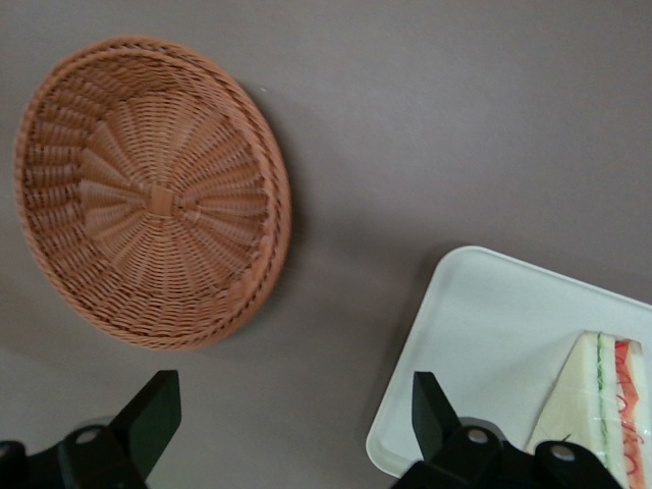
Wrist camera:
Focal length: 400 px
- The basket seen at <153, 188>: still ahead of the fingertips after they advance 20 centimeters in the direction they face? Yes or no?
- Yes.
- Is the tray seen at <499, 323> sitting left or right of the fingertips?
- From the hand's current position, the tray seen at <499, 323> is to the right.
- How far left/right must the TCP travel to sit in line with the basket?
- Relative to the jaws, the side-to-side position of the basket is 16.8 centimeters to the left.
- remaining gripper advance to the tray seen at <499, 323>?
- Looking down the gripper's axis, the fingertips are behind the tray seen at <499, 323> by 20.7 centimeters.
